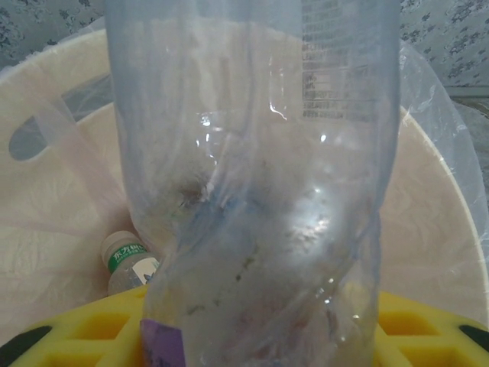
What is the lateral distance, with direction, from the gripper tips to the green label @ (x=121, y=255)? Left by 0.126 metres
From the fingertips, how far forward (along the gripper axis) is the green label @ (x=121, y=255)? Roughly 0.160 metres
